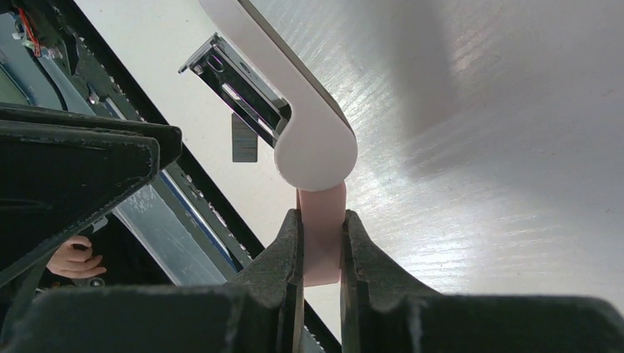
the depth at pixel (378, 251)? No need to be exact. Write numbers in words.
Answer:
Ten centimetres.
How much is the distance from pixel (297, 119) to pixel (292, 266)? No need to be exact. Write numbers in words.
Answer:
Four centimetres.
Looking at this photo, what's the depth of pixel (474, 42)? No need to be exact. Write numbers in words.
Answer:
Ten centimetres.
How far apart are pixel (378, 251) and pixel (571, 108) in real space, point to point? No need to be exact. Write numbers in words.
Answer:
Seven centimetres.
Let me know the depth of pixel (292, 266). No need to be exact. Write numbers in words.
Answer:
Nine centimetres.
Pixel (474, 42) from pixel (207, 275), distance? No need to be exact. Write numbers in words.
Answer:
Forty-eight centimetres.
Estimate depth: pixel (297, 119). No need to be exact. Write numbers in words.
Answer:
Eleven centimetres.
